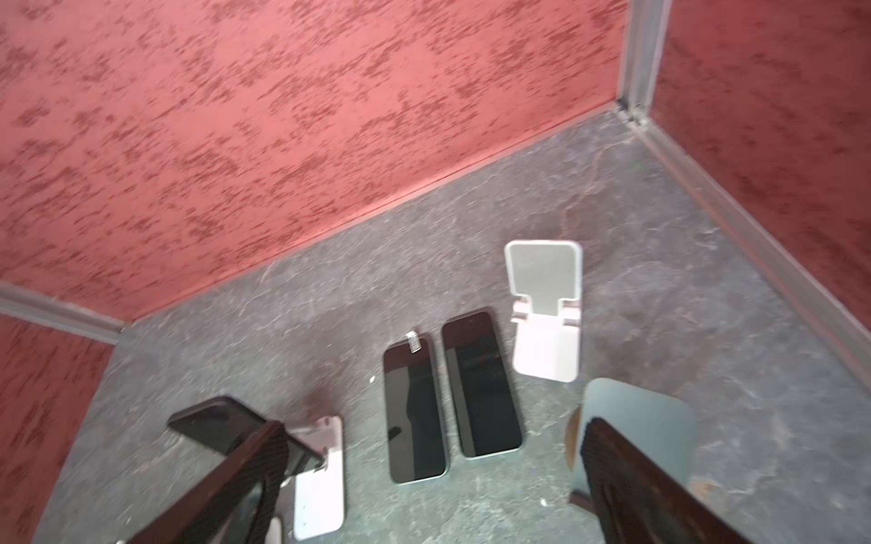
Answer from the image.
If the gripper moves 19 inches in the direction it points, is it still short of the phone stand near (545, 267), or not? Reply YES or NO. NO
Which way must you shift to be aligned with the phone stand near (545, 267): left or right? Should be right.
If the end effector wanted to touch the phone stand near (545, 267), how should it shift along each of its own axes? You'd move 4.4 inches right, 1.8 inches down and 7.7 inches forward.
